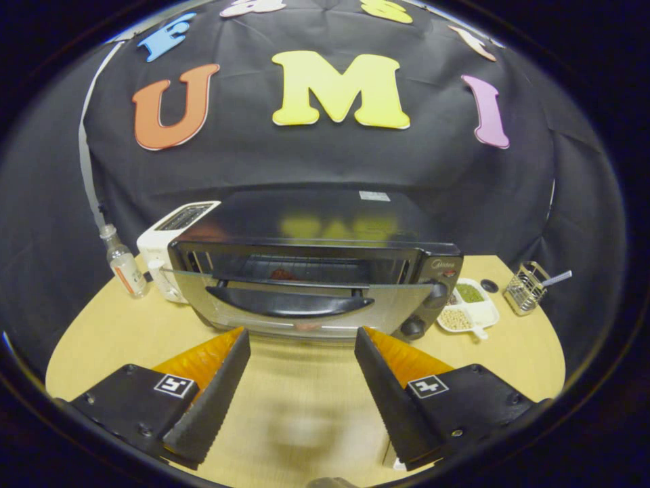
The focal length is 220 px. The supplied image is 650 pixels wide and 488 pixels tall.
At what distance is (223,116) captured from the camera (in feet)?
1.40

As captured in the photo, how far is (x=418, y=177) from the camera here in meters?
0.52

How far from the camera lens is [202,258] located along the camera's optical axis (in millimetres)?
255

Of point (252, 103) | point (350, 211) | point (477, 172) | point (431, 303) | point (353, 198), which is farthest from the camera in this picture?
point (477, 172)

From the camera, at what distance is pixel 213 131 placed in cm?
44.0

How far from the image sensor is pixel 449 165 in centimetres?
49.9

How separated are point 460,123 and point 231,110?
629mm

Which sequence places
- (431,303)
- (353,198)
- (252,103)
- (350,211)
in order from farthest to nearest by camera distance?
(252,103) > (353,198) > (350,211) > (431,303)

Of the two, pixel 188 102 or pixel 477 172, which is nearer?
pixel 188 102

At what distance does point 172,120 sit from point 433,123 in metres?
0.72

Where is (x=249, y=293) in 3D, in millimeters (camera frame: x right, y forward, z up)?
(-69, 188, -53)

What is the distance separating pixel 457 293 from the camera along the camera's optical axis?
0.39 meters

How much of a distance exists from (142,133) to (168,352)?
0.69 meters

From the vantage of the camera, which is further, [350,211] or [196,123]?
[196,123]

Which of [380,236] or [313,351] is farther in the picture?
[313,351]

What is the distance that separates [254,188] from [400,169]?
1.251ft

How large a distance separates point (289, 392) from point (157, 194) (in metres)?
0.66

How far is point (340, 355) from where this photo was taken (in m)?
0.29

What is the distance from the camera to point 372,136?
0.48 meters

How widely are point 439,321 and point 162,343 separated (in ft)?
1.63

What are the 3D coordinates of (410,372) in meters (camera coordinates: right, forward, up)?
(0.045, 0.084, -0.073)

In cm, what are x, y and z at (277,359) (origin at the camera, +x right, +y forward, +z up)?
(-6.8, 27.8, -19.9)

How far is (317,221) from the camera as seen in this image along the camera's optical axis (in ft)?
0.86
